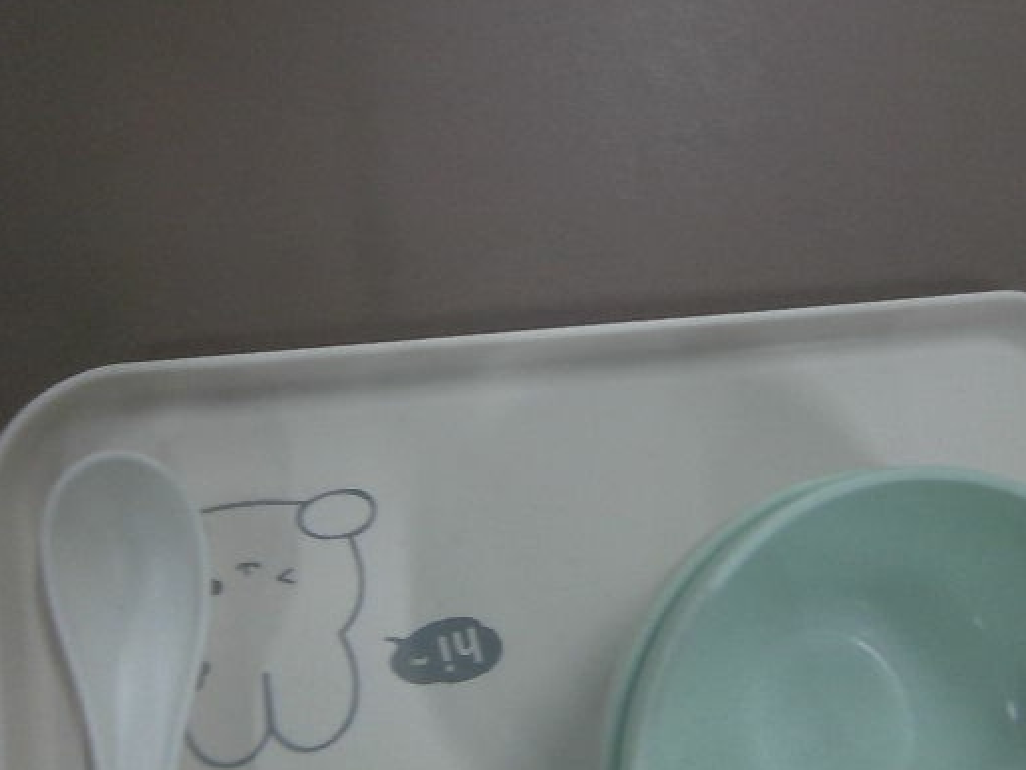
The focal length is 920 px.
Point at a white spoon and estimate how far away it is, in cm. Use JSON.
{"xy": [120, 536], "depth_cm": 21.5}
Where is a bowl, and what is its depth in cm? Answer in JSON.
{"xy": [897, 641], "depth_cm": 24.0}
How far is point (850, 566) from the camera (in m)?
0.232
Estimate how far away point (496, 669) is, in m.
0.240
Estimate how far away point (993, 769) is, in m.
0.236
